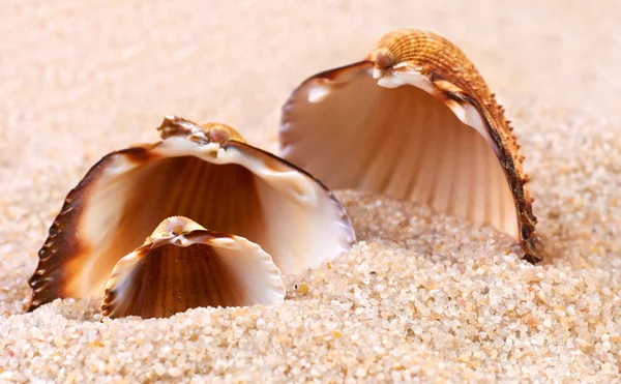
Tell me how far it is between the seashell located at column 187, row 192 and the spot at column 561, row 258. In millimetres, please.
Roughly 53 millimeters.
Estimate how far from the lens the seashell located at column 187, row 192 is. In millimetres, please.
Roughly 151 millimeters.
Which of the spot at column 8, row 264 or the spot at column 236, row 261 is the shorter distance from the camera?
The spot at column 236, row 261.
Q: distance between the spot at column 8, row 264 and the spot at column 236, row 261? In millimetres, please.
Roughly 42 millimeters.
